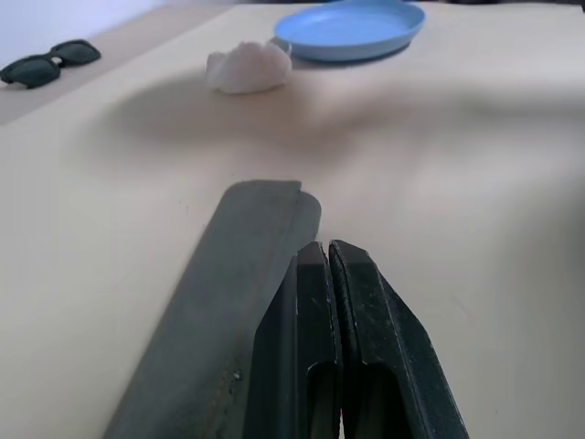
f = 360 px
Report the depth value at point 344,244.
Options: 0.08 m | 0.16 m
=> 0.08 m
What's the distance from my viewpoint to point 249,190?
Options: 0.38 m | 0.25 m
=> 0.25 m
What's the depth of point 210,260 in this frame?
Options: 0.67 m | 0.20 m | 0.11 m | 0.37 m
=> 0.20 m
Looking at this photo, would you say point 254,45 is nearer to the camera than point 399,225?
Options: No | Yes
=> No
is point 281,214 behind point 442,302 depth-wise
Options: Yes | No
=> Yes
In three-dimensional space, how far apart are point 281,214 and point 249,190?
Options: 0.04 m | 0.06 m | 0.15 m | 0.10 m
=> 0.04 m
